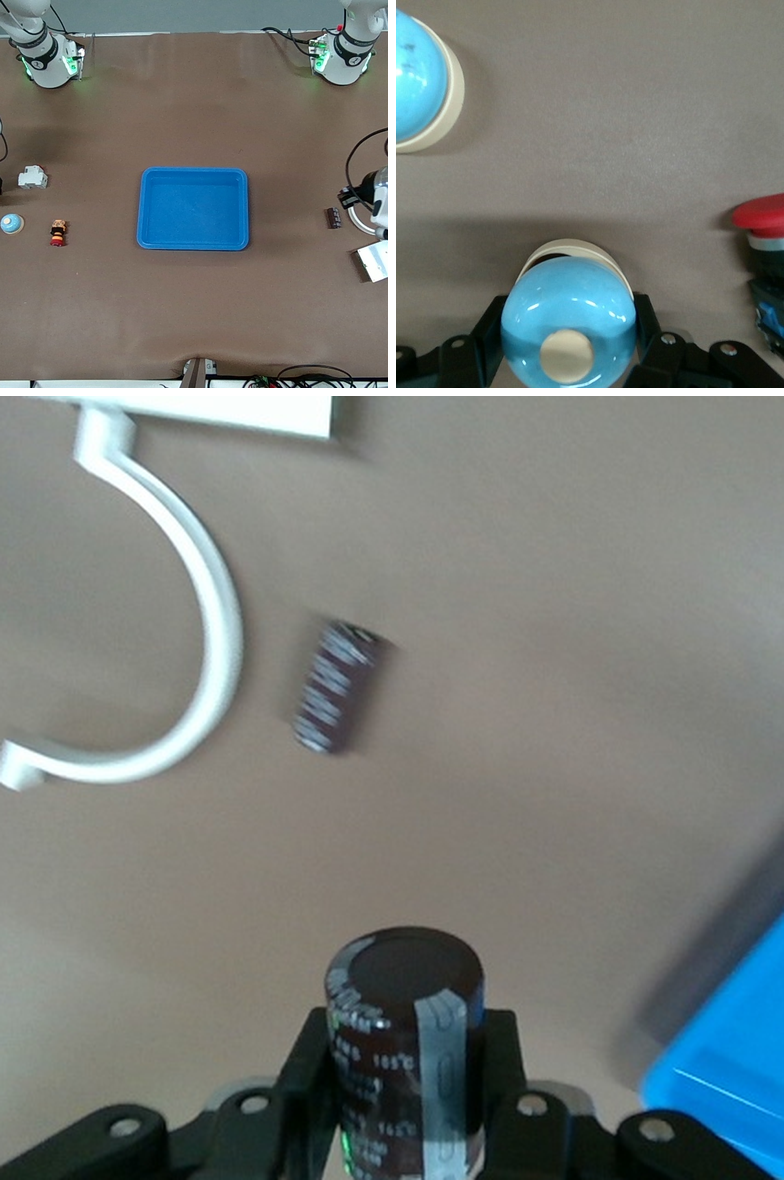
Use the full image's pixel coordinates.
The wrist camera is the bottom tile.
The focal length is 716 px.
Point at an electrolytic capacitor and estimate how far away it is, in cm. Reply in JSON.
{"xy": [404, 1002], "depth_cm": 12.5}
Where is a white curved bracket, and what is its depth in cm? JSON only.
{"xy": [221, 641], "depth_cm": 34.3}
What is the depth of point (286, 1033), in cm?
47.0
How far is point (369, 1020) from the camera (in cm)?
12.3
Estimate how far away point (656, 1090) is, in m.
0.433
